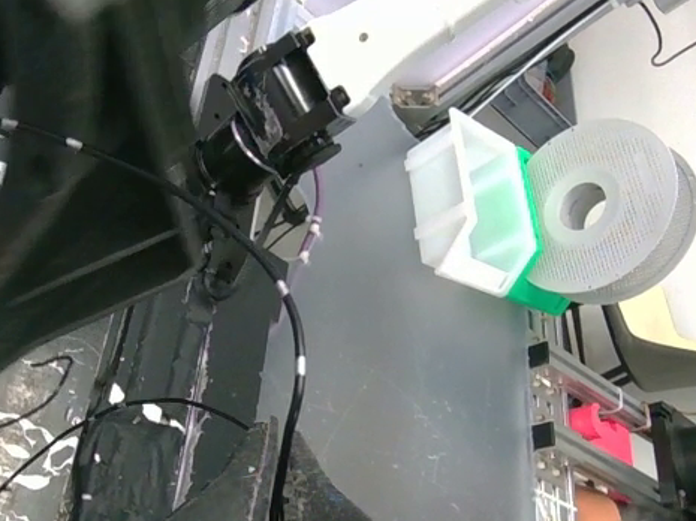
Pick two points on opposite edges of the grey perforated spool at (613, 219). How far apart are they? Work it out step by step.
Actual size: about 20.0 cm
Endpoints: (612, 120), (615, 301)
Size in pixels = sqrt((615 - 612)^2 + (301 - 120)^2) = 181 px
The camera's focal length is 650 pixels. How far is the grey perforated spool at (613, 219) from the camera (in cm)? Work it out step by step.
Depth = focal length * actual size / size in pixels = 650 * 20.0 / 181 = 71.8 cm
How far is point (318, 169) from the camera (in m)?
0.62
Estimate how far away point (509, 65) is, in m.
0.72
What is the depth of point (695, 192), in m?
0.68
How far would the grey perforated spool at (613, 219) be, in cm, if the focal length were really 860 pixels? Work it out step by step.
Depth = focal length * actual size / size in pixels = 860 * 20.0 / 181 = 95.0 cm
